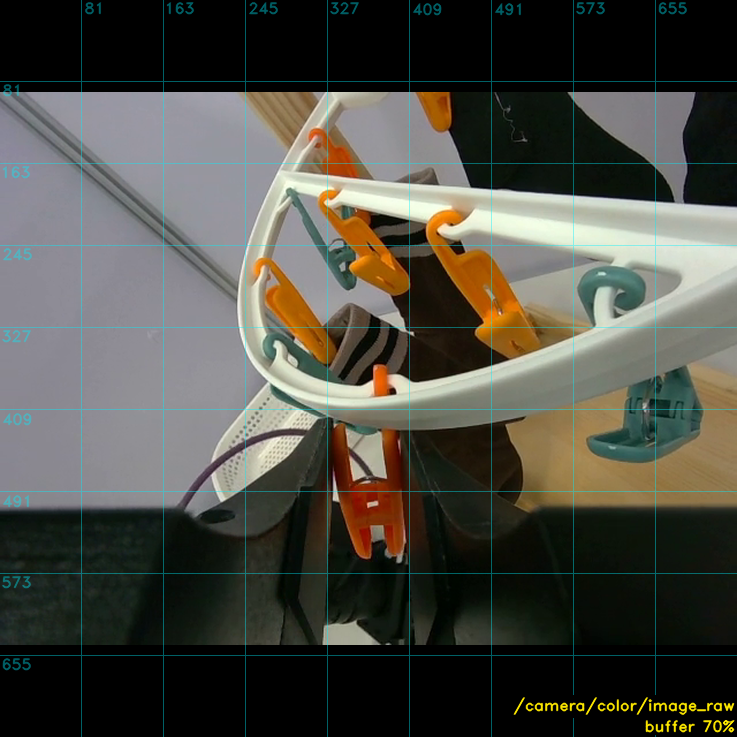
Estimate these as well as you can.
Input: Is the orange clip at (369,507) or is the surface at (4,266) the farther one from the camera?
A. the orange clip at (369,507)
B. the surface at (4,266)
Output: B
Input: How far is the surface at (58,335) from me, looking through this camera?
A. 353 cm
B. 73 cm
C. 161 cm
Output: B
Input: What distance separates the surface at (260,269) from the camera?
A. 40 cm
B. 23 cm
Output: B
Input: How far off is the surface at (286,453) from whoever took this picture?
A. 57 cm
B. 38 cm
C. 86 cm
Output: C
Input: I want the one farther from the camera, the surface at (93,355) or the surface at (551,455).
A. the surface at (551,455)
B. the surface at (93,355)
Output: B
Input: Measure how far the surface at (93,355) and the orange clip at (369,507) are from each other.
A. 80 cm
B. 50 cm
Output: A
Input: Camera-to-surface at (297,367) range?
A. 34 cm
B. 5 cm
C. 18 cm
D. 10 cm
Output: C
